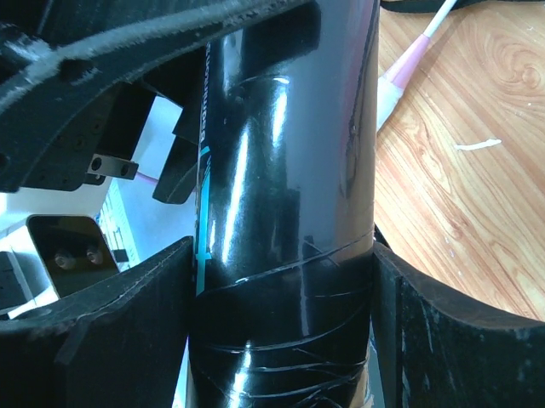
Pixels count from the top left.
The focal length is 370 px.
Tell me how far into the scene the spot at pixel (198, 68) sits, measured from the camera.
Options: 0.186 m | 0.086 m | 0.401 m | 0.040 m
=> 0.186 m
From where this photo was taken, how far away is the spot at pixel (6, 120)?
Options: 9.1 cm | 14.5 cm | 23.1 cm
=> 9.1 cm
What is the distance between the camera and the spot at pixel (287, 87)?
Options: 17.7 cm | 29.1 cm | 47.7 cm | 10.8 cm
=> 10.8 cm
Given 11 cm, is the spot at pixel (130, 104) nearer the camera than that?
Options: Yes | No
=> No
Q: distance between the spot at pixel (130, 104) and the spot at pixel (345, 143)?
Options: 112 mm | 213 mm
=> 112 mm
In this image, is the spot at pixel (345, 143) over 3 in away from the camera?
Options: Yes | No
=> Yes
